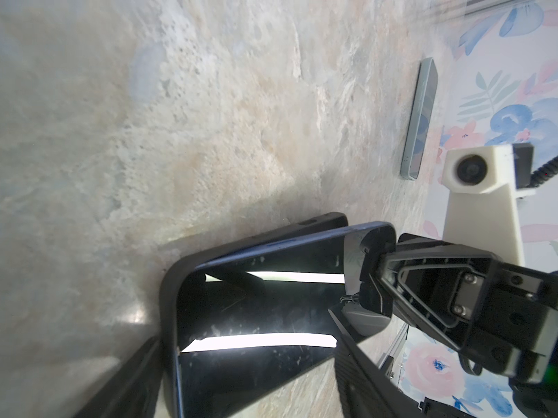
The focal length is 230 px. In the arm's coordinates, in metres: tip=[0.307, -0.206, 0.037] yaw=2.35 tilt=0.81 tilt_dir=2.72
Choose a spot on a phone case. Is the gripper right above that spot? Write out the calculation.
Phone case: pixel (167, 326)
Where the gripper would land: (227, 334)
Offset right in the picture ≈ -0.023 m
Offset up in the picture ≈ 0.011 m
Picture right, in the arm's axes = (cos(yaw), sin(yaw)) = (cos(2.35), sin(2.35)) = (-0.703, 0.711)
Picture up, in the arm's axes = (-sin(yaw), cos(yaw)) = (-0.711, -0.703)
Move = offset right × picture right + offset up × picture up = -0.023 × (-0.703, 0.711) + 0.011 × (-0.711, -0.703) = (0.008, -0.024) m
Target = tip + move = (0.307, -0.206) + (0.008, -0.024) = (0.315, -0.230) m
Length of the move = √(0.008² + (-0.024)²) = 0.025 m
Lined up (within 0.02 m)? 0.025 ≥ 0.02, so no
